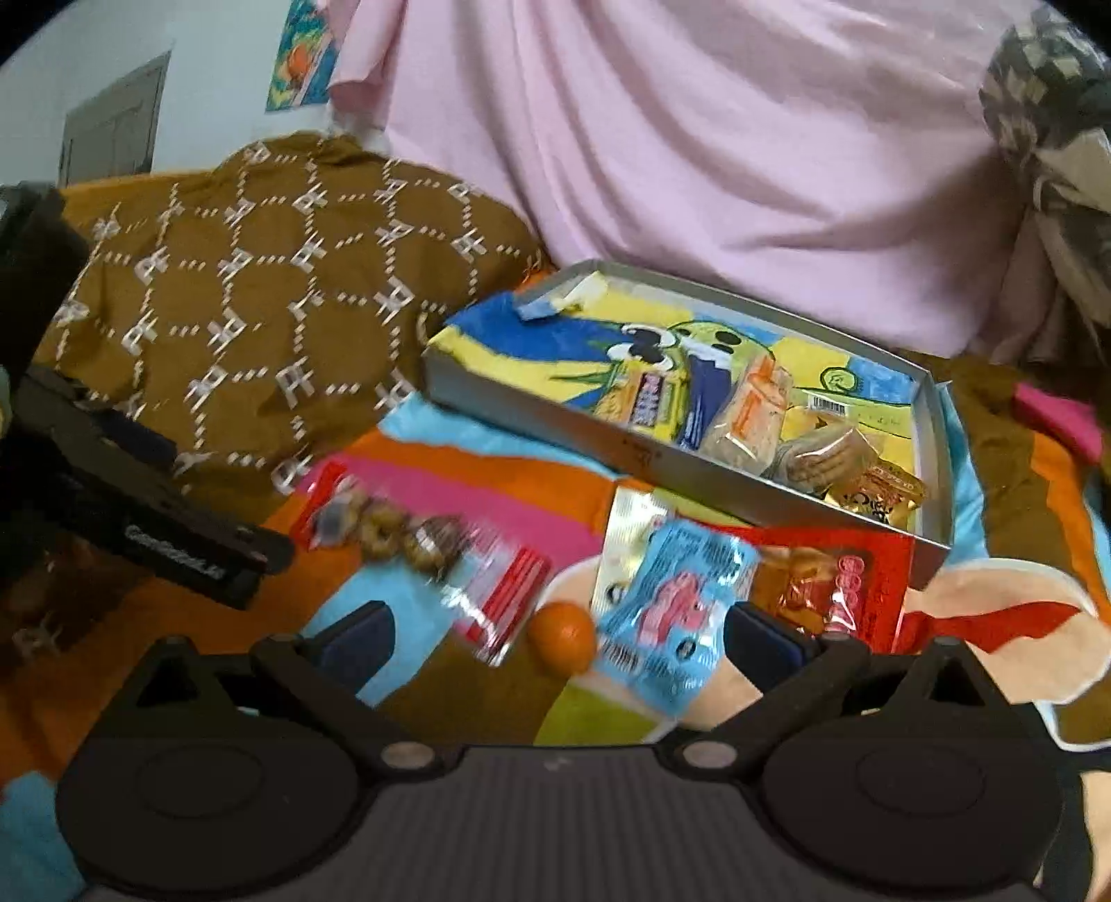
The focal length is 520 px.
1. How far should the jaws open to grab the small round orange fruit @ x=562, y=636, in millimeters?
Measured across, the small round orange fruit @ x=562, y=636 comes to 31 millimeters.
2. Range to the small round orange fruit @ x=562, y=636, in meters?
From the lens, the small round orange fruit @ x=562, y=636 is about 0.223 meters away.
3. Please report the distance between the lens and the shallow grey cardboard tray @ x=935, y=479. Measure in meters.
Seen from the camera, the shallow grey cardboard tray @ x=935, y=479 lies at a depth of 0.275 meters.
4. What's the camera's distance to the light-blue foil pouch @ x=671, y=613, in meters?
From the viewpoint of this photo, the light-blue foil pouch @ x=671, y=613 is 0.235 meters away.
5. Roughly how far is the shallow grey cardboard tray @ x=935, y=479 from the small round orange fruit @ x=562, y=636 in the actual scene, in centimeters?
Measured point to point, the shallow grey cardboard tray @ x=935, y=479 and the small round orange fruit @ x=562, y=636 are 26.3 centimeters apart.
